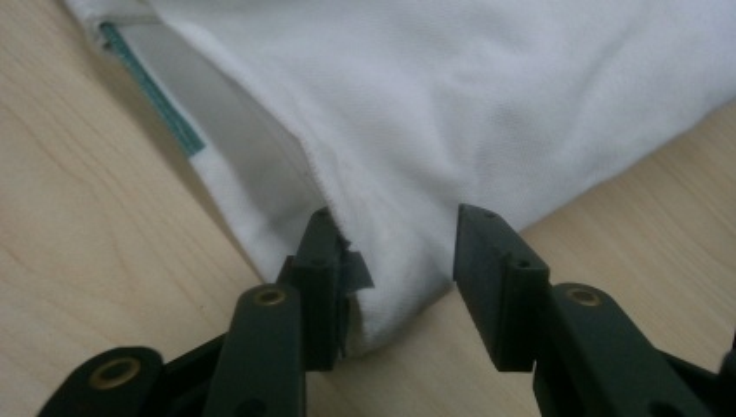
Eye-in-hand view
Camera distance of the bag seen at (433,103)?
About 13.9cm.
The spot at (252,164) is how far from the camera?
About 10.3cm.
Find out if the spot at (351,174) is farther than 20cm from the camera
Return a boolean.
False
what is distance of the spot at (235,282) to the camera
About 11.1cm.
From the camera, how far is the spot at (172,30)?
About 10.2cm.
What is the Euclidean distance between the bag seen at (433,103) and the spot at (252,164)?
About 7.2cm.
